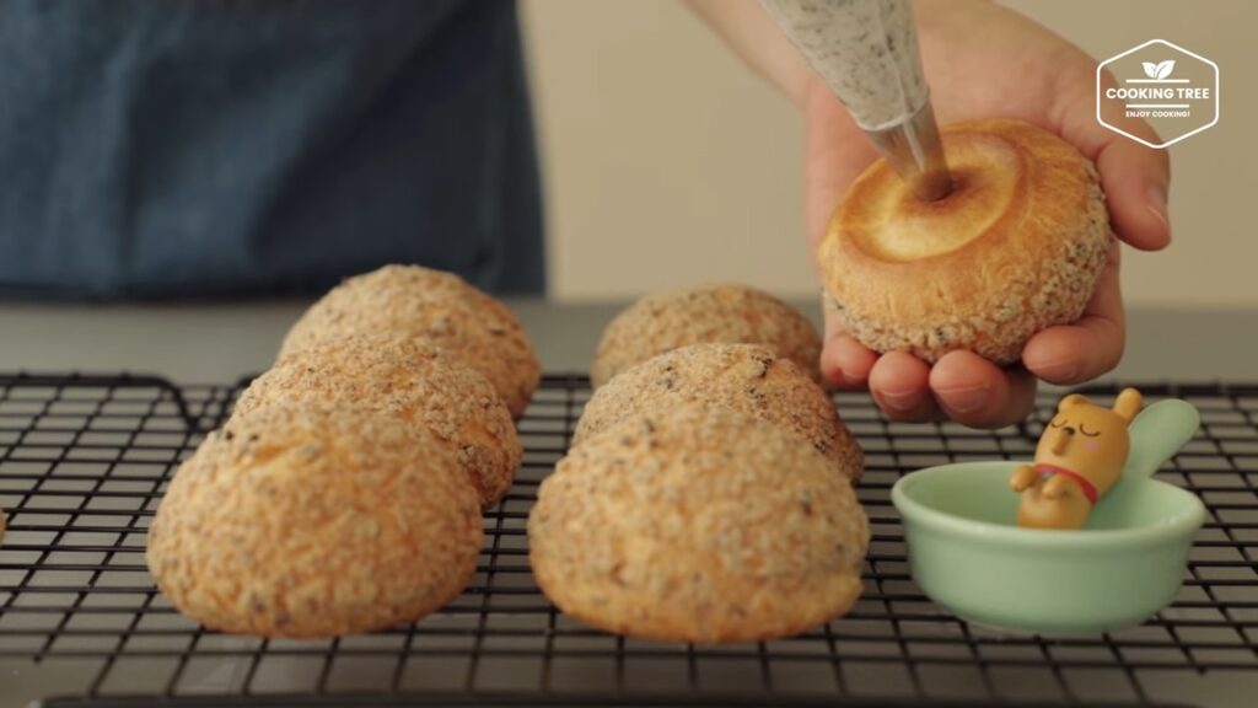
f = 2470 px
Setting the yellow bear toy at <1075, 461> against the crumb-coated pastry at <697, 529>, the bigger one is the crumb-coated pastry.
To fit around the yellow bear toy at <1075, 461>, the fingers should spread 20 millimeters.
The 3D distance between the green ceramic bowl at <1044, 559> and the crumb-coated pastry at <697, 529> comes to 81 millimeters.
